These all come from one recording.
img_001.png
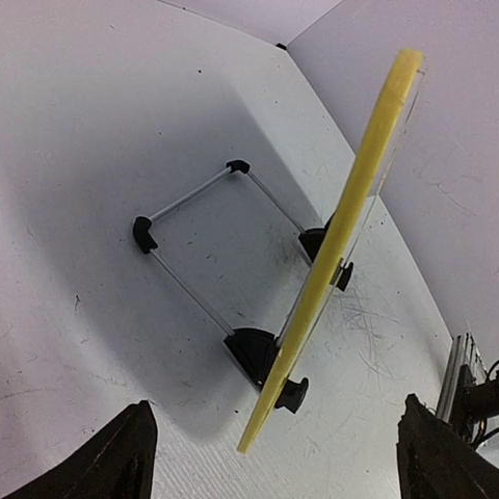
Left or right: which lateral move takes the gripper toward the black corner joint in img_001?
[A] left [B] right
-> A
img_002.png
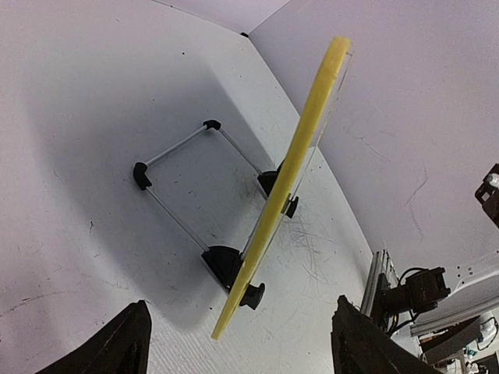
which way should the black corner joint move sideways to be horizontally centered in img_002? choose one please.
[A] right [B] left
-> A
